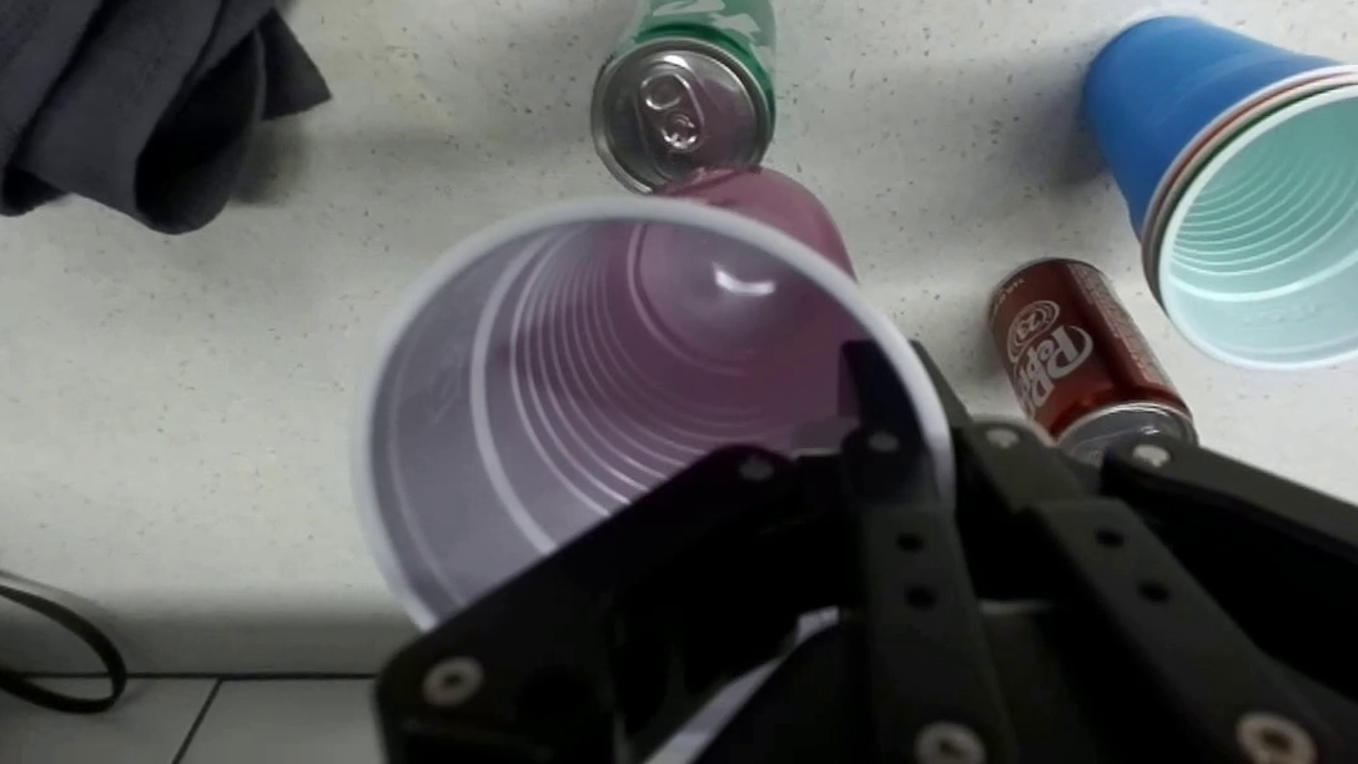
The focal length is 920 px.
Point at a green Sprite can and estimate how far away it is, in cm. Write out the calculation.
Pixel: (683, 94)
Edges: (599, 74), (771, 74)
Span in the image = 771 - 599 = 172 px
True span ≈ 5.1 cm
Distance = focal length × true span / span in the image = 920 × 5.1 / 172 = 27.3 cm
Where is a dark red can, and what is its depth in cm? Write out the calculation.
Pixel: (1099, 397)
Edges: (1023, 406), (1140, 333)
Span in the image = √((1140 - 1023)² + (406 - 333)²) = 138 px
True span ≈ 5.4 cm
Distance = focal length × true span / span in the image = 920 × 5.4 / 138 = 36.0 cm
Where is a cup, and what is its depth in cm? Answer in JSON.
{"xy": [610, 341], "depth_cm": 21.6}
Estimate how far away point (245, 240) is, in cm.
43.2
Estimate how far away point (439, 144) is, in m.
0.40
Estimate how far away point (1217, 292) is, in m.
0.31
